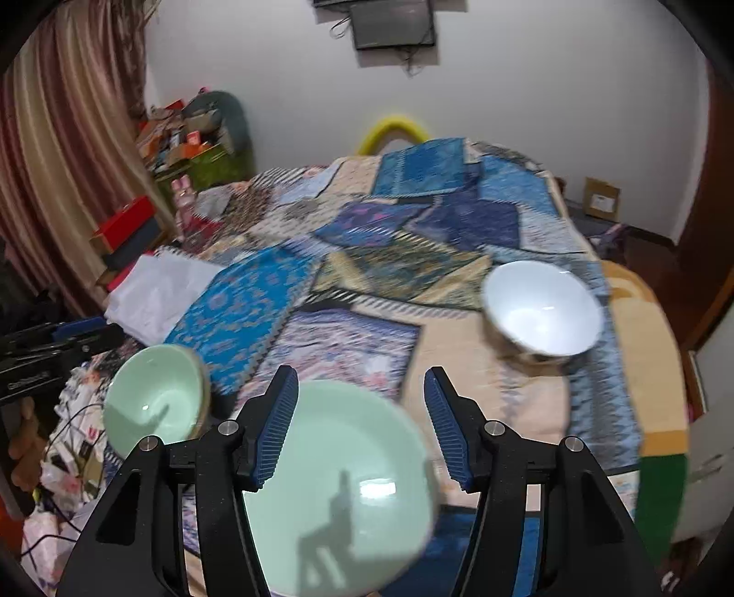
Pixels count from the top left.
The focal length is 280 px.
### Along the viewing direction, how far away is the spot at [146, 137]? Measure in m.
1.224 m.

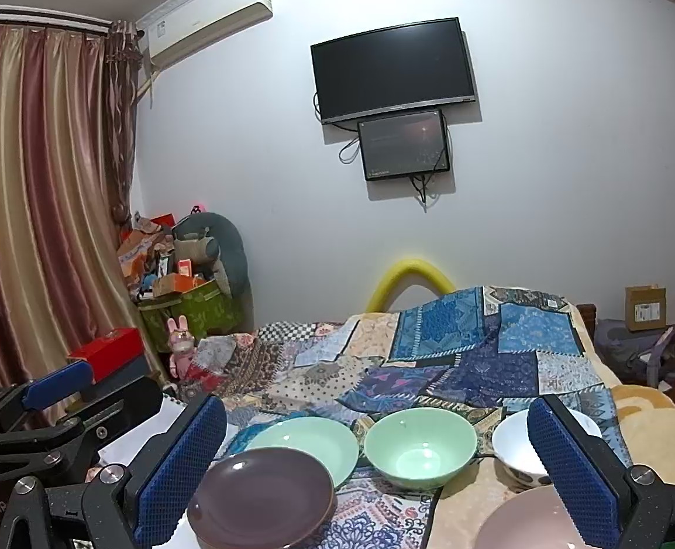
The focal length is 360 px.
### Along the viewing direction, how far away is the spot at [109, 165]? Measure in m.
1.866 m.

